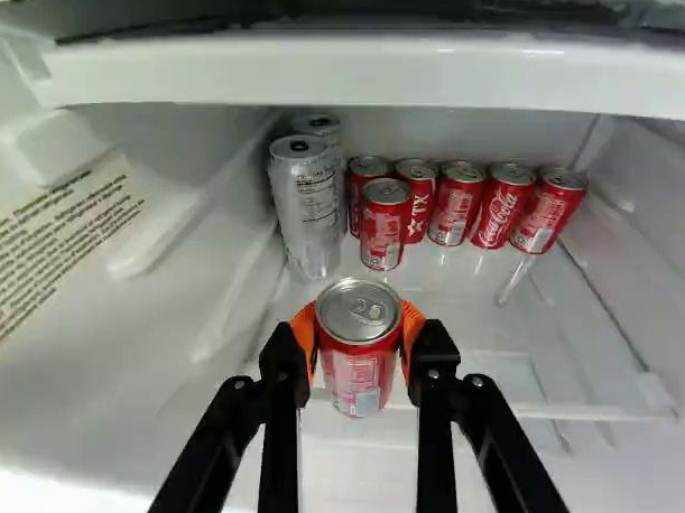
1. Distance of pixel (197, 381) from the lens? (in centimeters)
19.0 cm.
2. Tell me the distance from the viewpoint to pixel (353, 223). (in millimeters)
340 mm.
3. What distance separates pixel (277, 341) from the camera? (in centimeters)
14.0 cm.
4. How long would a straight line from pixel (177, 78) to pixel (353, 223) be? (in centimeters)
23.0 cm.
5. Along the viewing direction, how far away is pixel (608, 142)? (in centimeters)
29.1 cm.
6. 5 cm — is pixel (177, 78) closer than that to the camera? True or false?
False.
